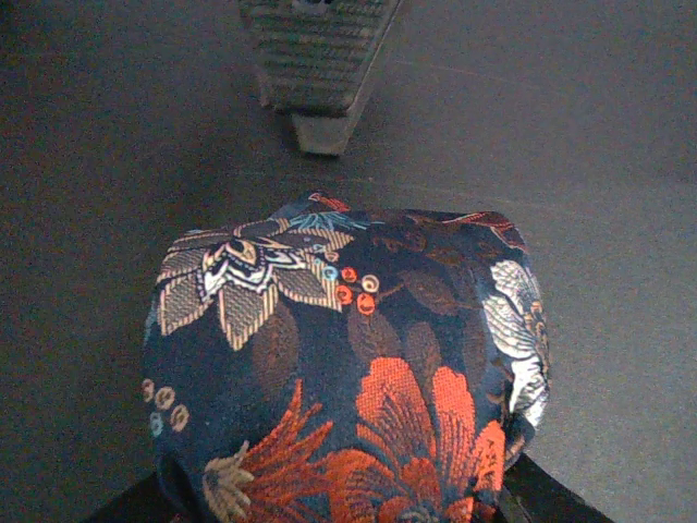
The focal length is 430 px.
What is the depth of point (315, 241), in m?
0.06
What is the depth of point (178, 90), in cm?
16.9
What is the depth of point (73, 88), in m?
0.17
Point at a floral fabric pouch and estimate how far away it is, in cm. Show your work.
Location: (349, 360)
Opposite edges: (144, 357), (548, 357)
Span in pixels = 548 - 144 = 404 px
Actual span ≈ 5.5 cm
Distance from the camera = focal length * actual span / span in pixels = 430 * 5.5 / 404 = 5.9 cm
